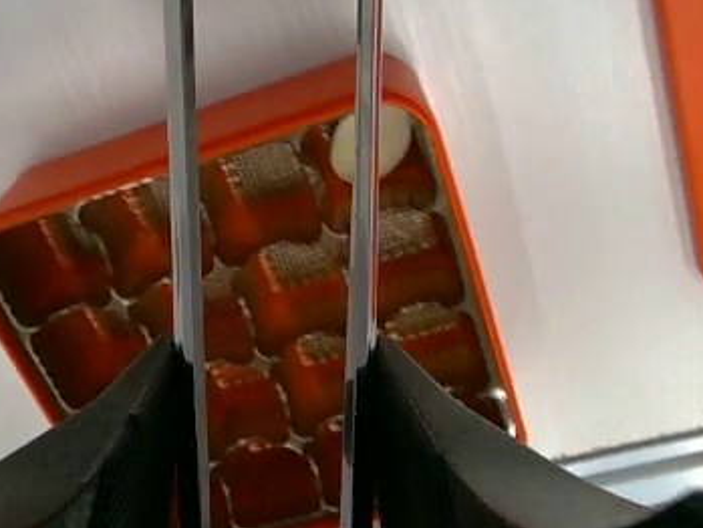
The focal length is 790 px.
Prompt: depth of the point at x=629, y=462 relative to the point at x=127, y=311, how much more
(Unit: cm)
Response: 11.0

